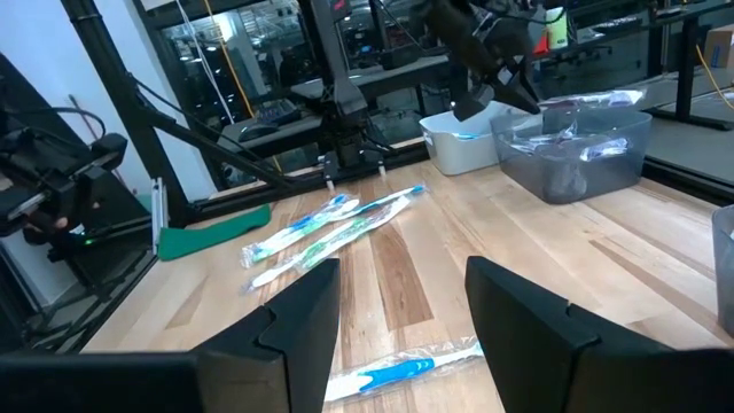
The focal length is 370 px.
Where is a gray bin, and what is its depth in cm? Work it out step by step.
Position in the image: (564, 179)
Opposite edges: (499, 156), (643, 156)
Span in pixels = 643 - 499 = 144 px
Real span ≈ 19.4 cm
Distance = focal length * real span / span in pixels = 370 * 19.4 / 144 = 49.8 cm
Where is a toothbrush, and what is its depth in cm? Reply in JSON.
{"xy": [368, 379], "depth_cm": 29.4}
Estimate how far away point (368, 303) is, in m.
0.384
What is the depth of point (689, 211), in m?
0.389
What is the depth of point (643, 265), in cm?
33.5
